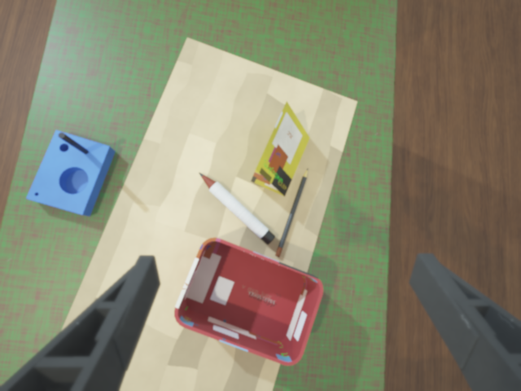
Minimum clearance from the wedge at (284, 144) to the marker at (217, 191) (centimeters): 3 centimetres
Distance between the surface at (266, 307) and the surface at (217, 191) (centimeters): 17 centimetres
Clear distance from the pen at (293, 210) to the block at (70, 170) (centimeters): 26 centimetres
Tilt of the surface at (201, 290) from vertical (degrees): 90 degrees
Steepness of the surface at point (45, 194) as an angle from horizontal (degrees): 0 degrees
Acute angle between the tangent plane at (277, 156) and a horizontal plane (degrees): 53 degrees
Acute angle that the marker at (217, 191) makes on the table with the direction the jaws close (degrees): 43 degrees
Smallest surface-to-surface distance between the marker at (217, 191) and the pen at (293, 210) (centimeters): 1 centimetre
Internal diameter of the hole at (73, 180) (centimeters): 4 centimetres
